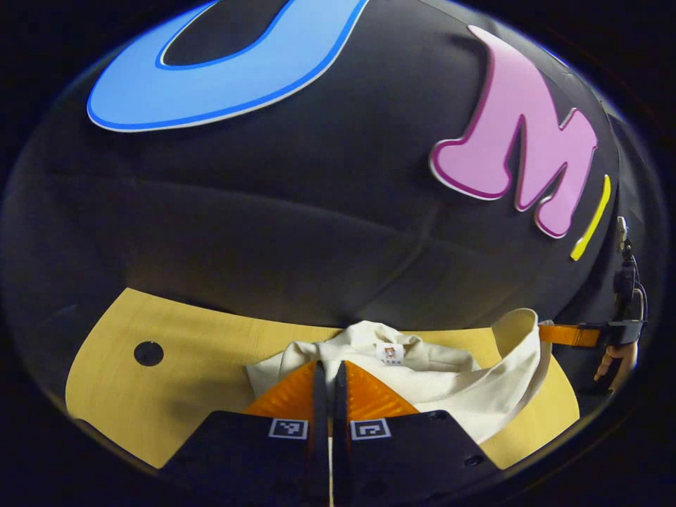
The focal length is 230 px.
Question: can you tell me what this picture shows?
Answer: a gripper with orange fingers is at a piece of cream fabric on a wooden board, with another orange gripper holding the fabric on the right and big colourful letters on a black backdrop behind.

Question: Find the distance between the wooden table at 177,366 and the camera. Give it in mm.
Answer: Roughly 231mm from the viewpoint.

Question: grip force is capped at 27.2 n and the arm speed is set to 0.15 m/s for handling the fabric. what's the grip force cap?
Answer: 27.2 n

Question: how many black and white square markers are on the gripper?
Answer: two markers

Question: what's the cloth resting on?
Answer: it's on a light wooden surface with a round hole in it.

